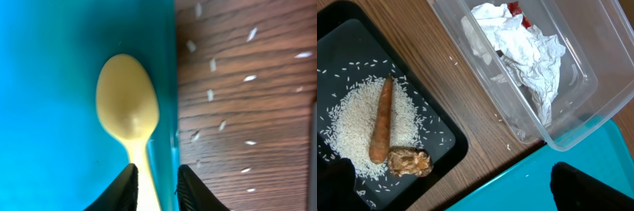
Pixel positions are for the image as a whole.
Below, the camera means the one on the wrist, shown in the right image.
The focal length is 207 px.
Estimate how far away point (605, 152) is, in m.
0.392
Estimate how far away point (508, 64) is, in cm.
32.5
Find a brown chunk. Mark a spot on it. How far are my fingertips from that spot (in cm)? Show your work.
Where the fingertips would meet: pixel (451, 170), depth ~ 9.5 cm
Brown chunk: pixel (410, 162), depth ~ 29.8 cm
Ahead = object depth - fingertip depth = 29.8 - 9.5 = 20.3 cm
Right of the fingertips ~ -6.1 cm
Down from the fingertips ~ 6.0 cm
Straight-line distance = sqrt(ahead**2 + right**2 + down**2) = sqrt(20.3**2 + (-6.1)**2 + 6.0**2) = 22.0 cm
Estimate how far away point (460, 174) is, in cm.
33.7
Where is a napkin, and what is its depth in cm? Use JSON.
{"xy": [523, 52], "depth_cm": 30.1}
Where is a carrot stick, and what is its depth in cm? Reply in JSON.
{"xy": [381, 128], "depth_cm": 28.4}
